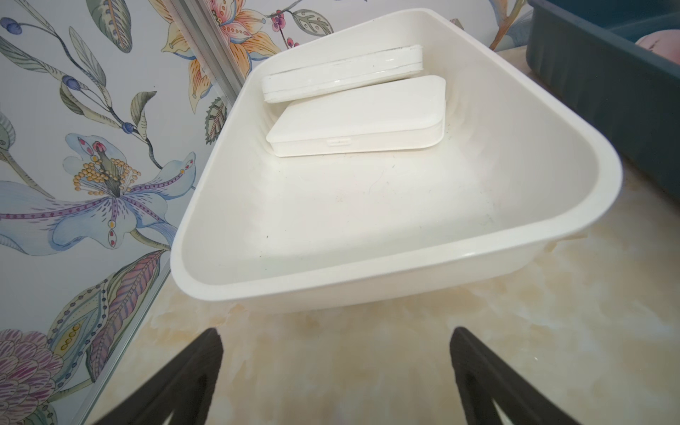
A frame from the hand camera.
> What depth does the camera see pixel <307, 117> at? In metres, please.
That's 0.279 metres.
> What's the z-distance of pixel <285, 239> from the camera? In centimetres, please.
Approximately 21.8 centimetres.
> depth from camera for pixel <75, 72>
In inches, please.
I'd say 9.7 inches.
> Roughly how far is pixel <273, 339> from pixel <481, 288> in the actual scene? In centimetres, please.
Straight line: 14.4 centimetres.
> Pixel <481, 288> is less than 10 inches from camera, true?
Yes.
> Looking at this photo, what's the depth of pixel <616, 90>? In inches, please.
It's 6.5 inches away.
